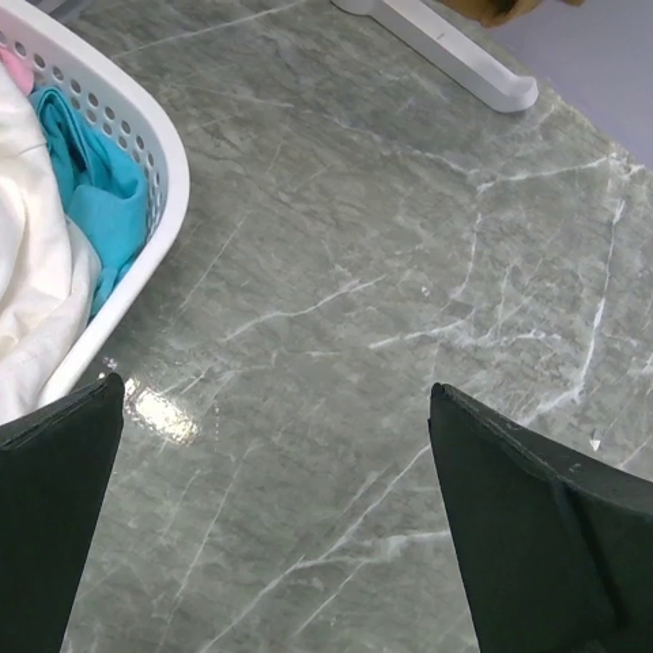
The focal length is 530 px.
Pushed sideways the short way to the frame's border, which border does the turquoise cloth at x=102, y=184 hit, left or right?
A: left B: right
A
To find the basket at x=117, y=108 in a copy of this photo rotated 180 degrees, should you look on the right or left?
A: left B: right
B
